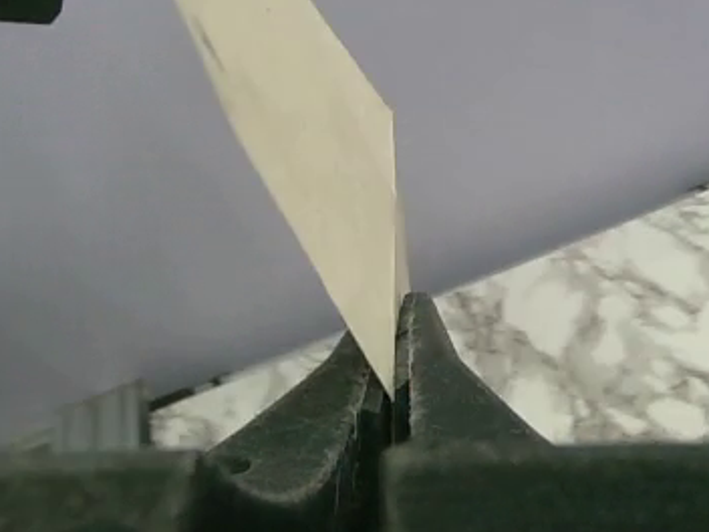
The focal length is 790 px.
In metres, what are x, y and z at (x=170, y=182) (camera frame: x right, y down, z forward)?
(-0.176, -0.081, 0.778)

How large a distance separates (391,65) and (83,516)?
2.496 ft

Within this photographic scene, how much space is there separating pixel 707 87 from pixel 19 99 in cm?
72.2

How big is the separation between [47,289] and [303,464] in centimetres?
78.9

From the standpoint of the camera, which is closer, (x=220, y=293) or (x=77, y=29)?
(x=77, y=29)

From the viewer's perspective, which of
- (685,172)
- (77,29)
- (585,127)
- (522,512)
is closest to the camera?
(522,512)

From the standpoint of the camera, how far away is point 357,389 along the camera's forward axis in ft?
0.32

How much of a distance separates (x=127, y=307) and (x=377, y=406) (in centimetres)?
78.2

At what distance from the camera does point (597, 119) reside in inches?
33.67

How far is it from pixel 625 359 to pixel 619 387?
35 mm

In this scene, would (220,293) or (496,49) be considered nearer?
(496,49)

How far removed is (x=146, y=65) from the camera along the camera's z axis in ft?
2.33

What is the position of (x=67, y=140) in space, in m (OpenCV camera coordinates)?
(-0.257, -0.114, 0.732)

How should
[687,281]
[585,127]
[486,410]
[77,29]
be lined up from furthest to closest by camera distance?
[585,127]
[687,281]
[77,29]
[486,410]

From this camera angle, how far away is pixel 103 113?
0.73m

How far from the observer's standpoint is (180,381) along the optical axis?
906mm

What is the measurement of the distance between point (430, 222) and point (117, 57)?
1.193 feet

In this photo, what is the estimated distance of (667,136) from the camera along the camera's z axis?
0.89 m

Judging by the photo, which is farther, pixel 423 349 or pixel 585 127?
pixel 585 127

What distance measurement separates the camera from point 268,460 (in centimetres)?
7.8

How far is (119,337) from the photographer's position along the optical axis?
85.8 centimetres

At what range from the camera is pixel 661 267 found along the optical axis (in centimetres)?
80.7

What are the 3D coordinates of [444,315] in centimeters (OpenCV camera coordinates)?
(9.7, 5.2, 84.8)
